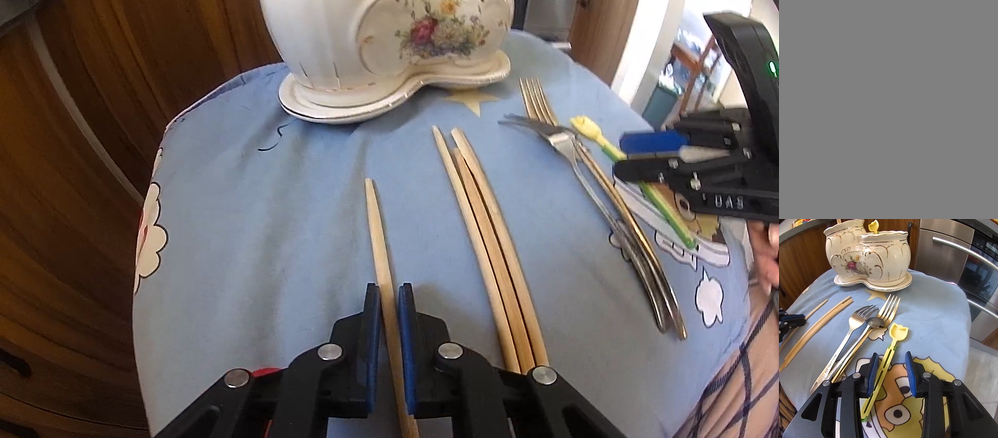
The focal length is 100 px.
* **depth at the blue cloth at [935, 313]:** 6.4 inches
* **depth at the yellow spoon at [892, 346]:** 5.2 inches
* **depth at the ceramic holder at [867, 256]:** 4.9 inches
